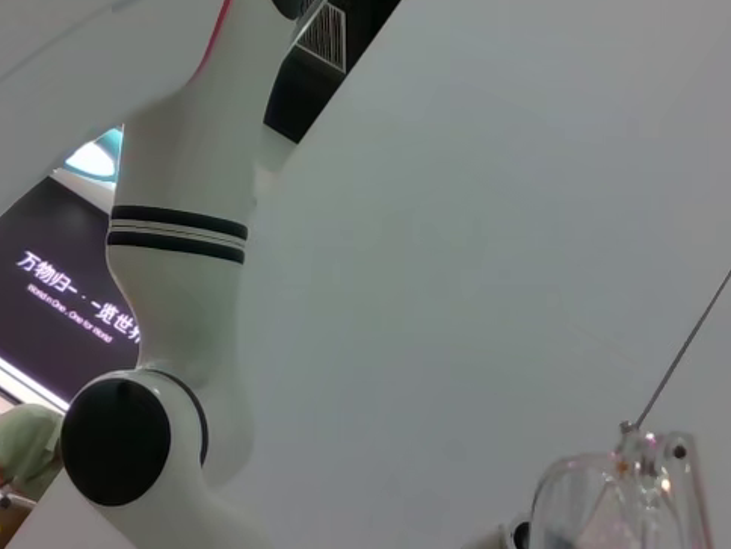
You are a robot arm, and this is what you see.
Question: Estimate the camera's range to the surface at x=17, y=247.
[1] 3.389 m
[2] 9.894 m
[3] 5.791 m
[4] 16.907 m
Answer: [1]

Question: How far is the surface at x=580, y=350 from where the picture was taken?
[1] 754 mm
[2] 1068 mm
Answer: [1]

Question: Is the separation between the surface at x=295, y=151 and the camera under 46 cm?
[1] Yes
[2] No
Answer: [2]

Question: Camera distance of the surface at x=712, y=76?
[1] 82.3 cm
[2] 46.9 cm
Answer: [1]

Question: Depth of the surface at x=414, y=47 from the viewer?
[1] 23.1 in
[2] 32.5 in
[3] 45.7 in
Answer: [2]

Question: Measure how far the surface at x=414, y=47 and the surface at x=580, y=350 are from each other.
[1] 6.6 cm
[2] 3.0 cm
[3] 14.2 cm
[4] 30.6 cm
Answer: [4]

